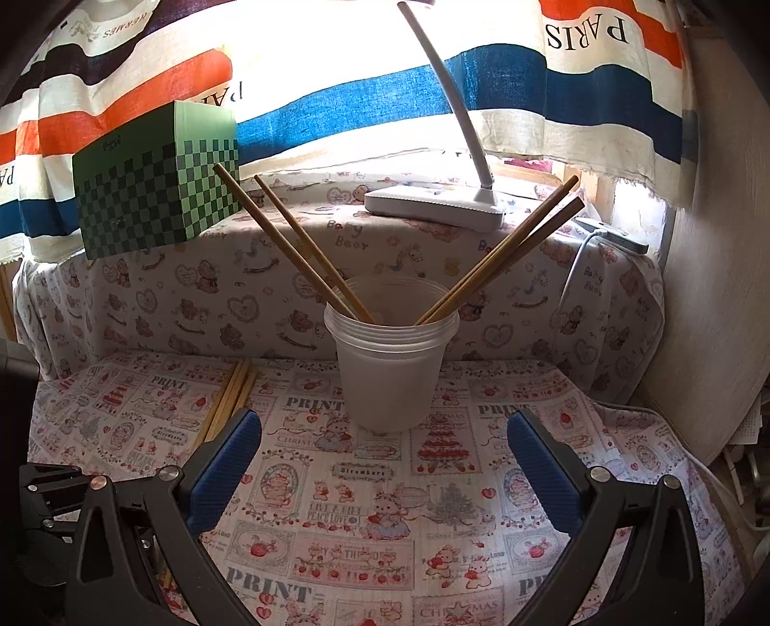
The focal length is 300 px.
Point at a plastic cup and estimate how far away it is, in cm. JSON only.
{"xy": [389, 364], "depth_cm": 18.8}
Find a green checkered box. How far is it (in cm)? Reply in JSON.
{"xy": [148, 188], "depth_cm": 18.0}
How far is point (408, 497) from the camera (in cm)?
17.9
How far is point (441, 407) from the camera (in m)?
0.259
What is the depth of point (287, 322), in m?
0.286
